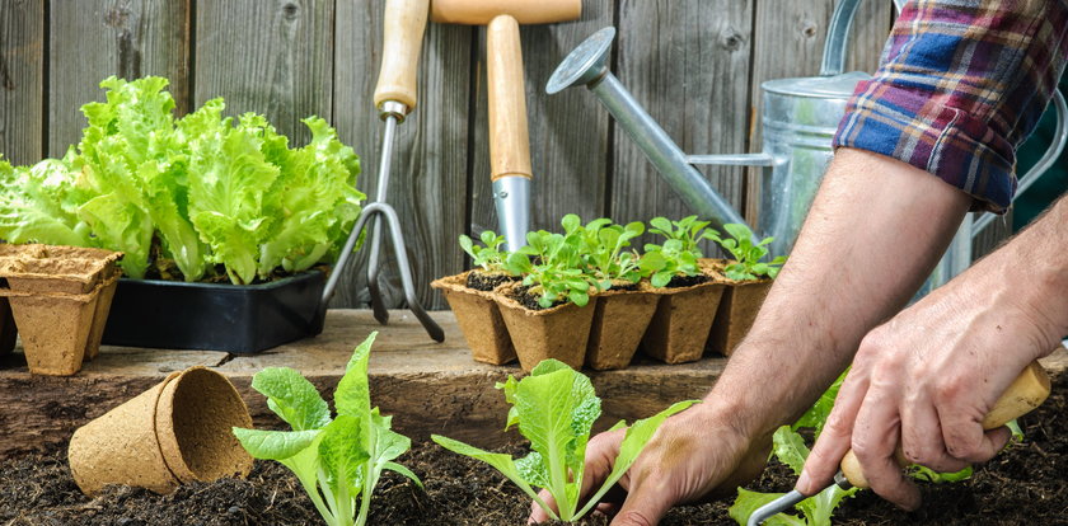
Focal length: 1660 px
Q1. Report the depth value at the shirt cuff near [931, 140]. [m]
A1. 1.10 m

Q2. Is it the stack of peat pots near [604, 320] or the point at [741, 65] that's farther from the camera?
A2. the point at [741, 65]

Q3. How far apart are the stack of peat pots near [604, 320] and the shirt cuff near [931, 140] in real space, point to point, in m?
A3. 0.35 m

Q4. What is the distance between the camera and the point at [270, 8], in m?
A4. 1.61 m

Q5. Give me the direct distance from the point at [187, 3] to the black plastic tray near [215, 314]. [m]
A5. 0.37 m

Q6. More than 0.7 m between the camera and the black plastic tray near [215, 314]?
A6. yes

Q7. How distant is the point at [291, 314] from the point at [270, 8], in m?
A7. 0.35 m

Q8. How far into the scene is the point at [187, 3], counting from the camera, in m?
A8. 1.60 m

